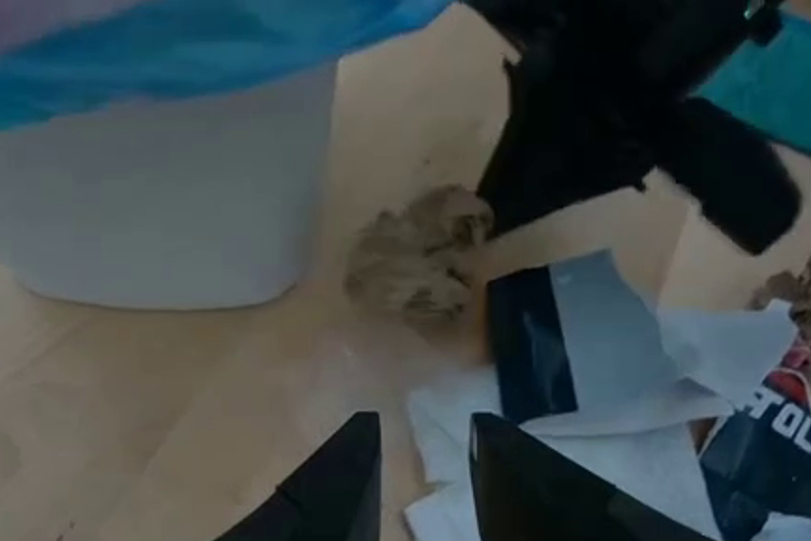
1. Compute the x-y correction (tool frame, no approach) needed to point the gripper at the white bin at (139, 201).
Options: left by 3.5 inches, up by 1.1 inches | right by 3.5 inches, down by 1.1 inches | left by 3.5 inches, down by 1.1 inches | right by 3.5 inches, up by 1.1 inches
left by 3.5 inches, up by 1.1 inches
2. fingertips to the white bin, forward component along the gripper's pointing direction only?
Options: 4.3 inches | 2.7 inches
4.3 inches
